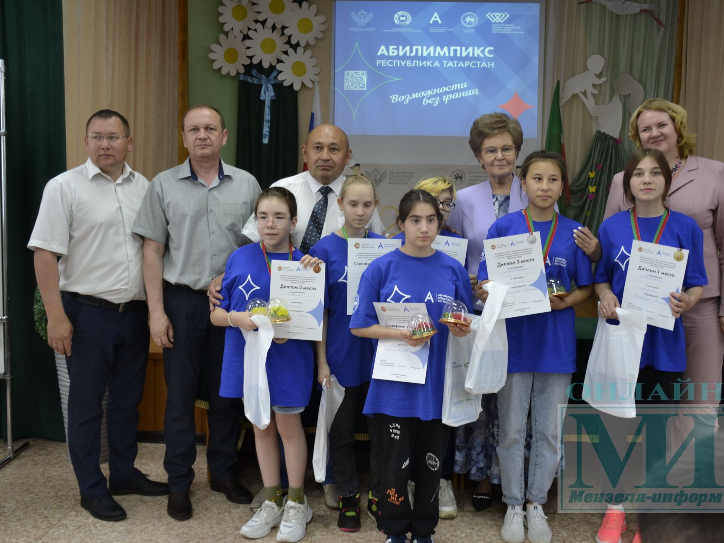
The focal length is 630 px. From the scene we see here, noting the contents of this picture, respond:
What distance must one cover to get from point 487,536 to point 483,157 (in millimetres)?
1659

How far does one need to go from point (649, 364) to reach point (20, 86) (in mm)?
3749

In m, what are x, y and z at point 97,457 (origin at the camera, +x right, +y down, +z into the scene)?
(-1.20, 0.84, 2.88)

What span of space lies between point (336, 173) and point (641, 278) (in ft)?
4.78

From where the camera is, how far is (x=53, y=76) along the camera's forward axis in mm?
3794

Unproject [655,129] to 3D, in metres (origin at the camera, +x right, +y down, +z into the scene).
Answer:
(1.27, -0.62, 2.69)

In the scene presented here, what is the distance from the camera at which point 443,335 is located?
2469 mm

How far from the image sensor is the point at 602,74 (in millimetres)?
5211

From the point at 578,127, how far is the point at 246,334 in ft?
12.6

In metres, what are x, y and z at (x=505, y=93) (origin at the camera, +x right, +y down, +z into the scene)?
(1.18, -1.47, 5.13)

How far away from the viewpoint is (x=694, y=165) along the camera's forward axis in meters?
2.69

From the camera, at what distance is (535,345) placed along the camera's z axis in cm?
257

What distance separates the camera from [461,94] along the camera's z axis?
5168 mm

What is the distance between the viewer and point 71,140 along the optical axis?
4.01 metres

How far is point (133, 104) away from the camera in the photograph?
14.8ft

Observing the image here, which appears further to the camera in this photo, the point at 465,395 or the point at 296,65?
the point at 296,65

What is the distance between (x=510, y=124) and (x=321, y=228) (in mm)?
981

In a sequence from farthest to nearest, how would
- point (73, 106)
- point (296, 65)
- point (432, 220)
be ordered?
point (296, 65) > point (73, 106) > point (432, 220)

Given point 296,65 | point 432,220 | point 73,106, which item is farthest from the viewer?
point 296,65

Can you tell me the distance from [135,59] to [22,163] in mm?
1255

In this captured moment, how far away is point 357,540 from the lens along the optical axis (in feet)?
8.66

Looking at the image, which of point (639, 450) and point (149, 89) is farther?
point (149, 89)
